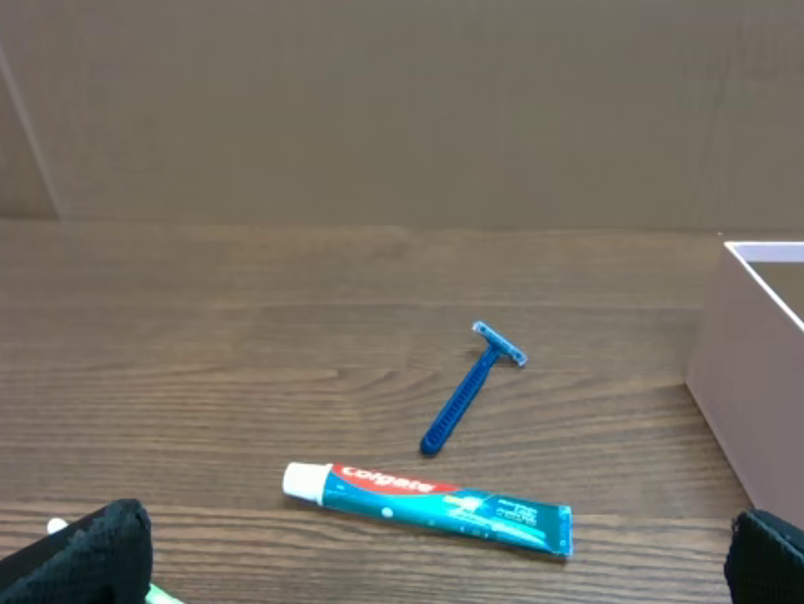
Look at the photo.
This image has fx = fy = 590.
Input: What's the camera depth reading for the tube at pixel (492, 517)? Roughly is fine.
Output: 28 cm
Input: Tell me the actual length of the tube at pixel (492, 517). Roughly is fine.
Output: 14 cm
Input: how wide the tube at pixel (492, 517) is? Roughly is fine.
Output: 2 cm
